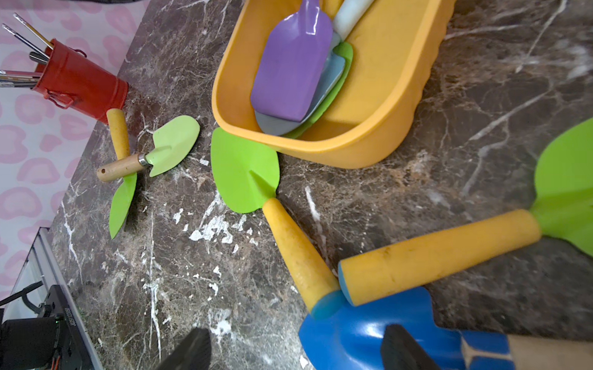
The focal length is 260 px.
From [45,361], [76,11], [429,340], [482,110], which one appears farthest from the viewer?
[76,11]

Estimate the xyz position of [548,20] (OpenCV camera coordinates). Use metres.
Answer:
(0.156, -0.094, 0.166)

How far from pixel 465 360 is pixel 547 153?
4.38 inches

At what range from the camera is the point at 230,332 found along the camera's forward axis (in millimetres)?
221

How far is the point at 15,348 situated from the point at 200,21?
50.3 centimetres

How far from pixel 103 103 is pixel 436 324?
59.5 cm

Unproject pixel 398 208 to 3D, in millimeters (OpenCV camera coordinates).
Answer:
(71, 16, 179)

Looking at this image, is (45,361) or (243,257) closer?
(243,257)

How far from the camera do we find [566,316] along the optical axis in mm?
125

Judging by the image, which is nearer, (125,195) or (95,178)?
(125,195)

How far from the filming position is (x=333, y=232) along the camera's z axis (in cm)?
19.9

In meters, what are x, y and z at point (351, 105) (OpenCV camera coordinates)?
(0.046, -0.062, 0.220)

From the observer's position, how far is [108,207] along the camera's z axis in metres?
0.416

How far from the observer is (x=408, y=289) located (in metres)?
0.155

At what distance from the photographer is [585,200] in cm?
12.9

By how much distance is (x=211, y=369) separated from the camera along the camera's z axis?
0.725 feet

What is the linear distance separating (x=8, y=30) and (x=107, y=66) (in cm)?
16.9

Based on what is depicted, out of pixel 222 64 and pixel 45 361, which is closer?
pixel 222 64

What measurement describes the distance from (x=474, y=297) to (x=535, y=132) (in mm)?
97

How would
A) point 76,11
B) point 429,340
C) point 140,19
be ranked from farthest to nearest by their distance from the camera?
point 140,19 > point 76,11 > point 429,340

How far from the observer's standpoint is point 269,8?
0.240 m

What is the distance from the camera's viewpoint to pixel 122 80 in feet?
1.677

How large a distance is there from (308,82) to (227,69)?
0.072m
